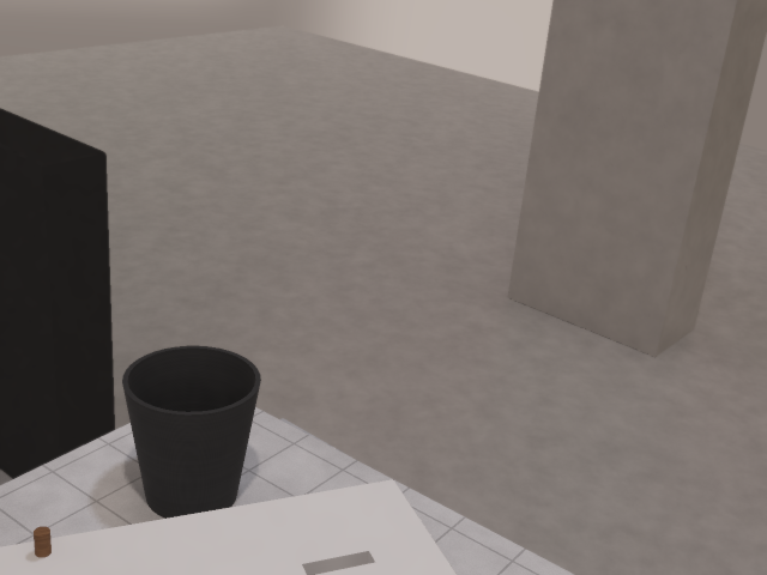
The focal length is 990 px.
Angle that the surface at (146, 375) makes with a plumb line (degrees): 9
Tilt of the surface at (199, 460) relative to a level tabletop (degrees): 82
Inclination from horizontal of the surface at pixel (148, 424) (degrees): 82
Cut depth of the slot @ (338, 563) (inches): 0.3
